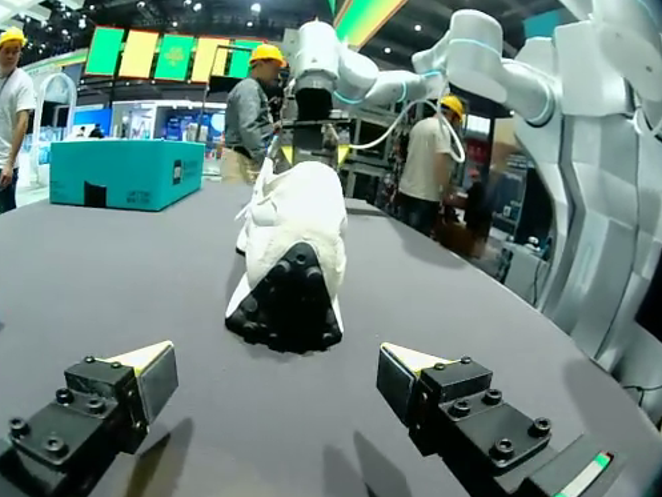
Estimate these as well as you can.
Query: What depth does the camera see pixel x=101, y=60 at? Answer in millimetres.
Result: 3102 mm
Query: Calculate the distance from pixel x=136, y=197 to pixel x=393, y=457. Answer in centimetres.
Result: 55.7 cm
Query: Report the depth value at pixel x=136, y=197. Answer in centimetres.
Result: 43.9 cm
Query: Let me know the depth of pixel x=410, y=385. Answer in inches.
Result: 3.1 in
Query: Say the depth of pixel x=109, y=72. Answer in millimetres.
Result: 3286 mm
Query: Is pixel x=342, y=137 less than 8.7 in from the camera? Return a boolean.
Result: false
